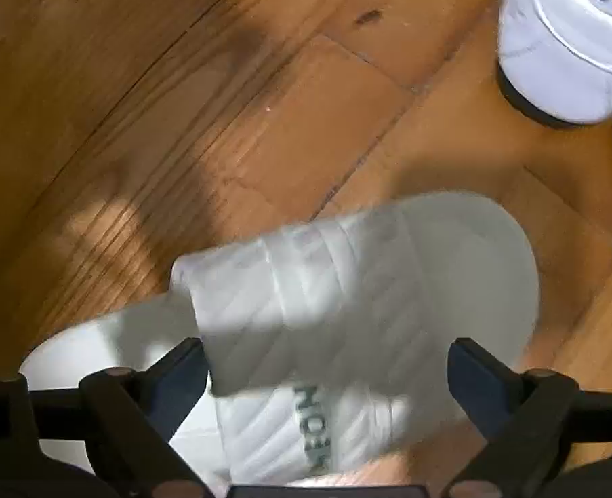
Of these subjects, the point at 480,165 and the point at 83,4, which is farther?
the point at 83,4

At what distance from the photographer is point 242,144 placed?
26.6cm

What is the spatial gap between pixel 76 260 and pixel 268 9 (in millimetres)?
187

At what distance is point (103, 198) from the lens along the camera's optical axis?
0.273 meters

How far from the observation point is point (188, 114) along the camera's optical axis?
0.274 metres

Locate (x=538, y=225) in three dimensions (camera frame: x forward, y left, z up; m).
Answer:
(0.238, -0.118, 0.011)

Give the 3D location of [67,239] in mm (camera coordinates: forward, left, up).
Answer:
(271, 139, 5)

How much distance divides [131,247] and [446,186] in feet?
0.556

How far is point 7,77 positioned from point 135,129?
0.130 meters

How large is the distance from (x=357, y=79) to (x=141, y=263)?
0.154m

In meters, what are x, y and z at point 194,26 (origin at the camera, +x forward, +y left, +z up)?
(0.286, 0.070, 0.136)

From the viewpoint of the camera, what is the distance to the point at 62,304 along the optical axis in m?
0.263

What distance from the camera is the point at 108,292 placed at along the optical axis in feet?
0.858

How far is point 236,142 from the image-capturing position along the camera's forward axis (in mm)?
267

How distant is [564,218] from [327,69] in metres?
0.152

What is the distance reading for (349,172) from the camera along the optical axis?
0.256 meters

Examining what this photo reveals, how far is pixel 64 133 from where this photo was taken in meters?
0.284

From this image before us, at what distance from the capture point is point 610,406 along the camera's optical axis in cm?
7.5

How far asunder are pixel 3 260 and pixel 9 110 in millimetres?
105
